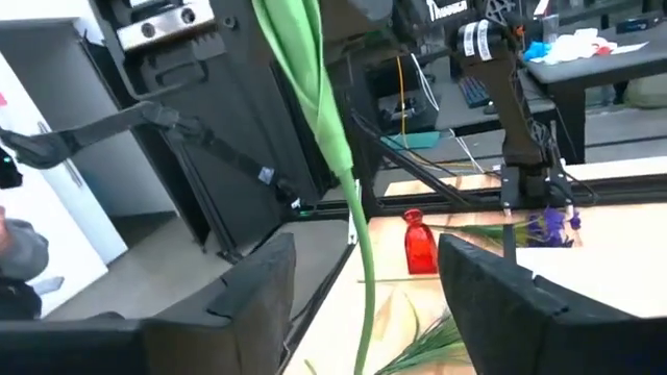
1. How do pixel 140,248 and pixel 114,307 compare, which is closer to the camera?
pixel 114,307
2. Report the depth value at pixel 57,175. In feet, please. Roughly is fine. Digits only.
10
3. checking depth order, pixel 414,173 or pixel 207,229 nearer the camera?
pixel 414,173
